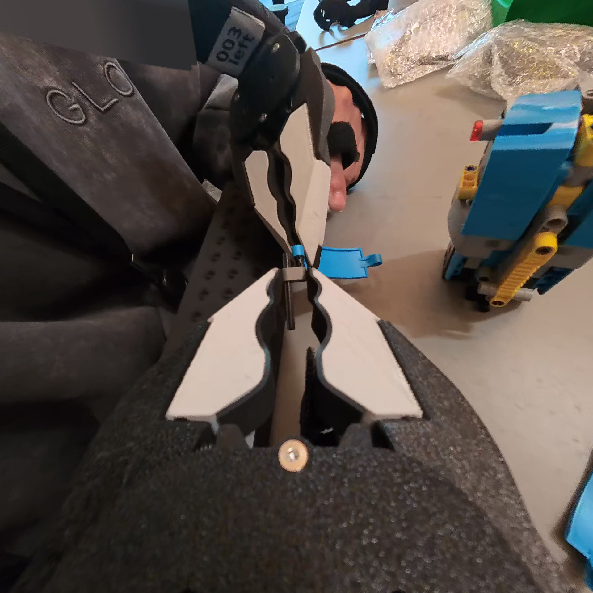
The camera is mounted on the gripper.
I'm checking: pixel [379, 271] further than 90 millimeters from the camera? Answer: Yes.
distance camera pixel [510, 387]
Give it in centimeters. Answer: About 15.0 centimeters.
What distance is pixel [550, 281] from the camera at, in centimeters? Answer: About 14.8 centimeters.
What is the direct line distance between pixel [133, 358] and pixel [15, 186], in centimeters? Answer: About 12.6 centimeters.
